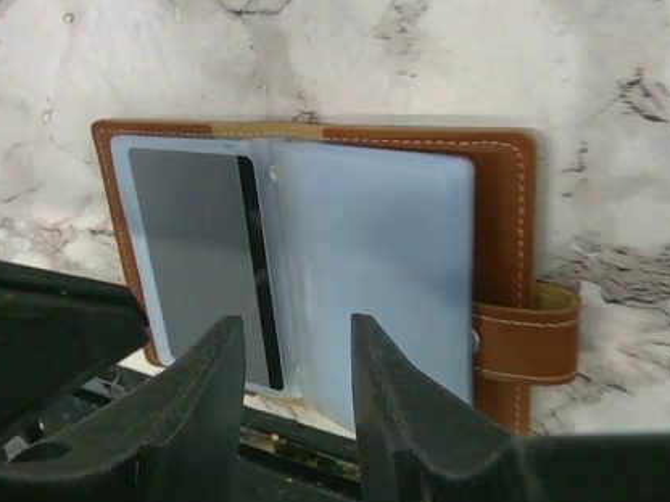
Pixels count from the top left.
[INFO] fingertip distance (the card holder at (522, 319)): 5.7 centimetres
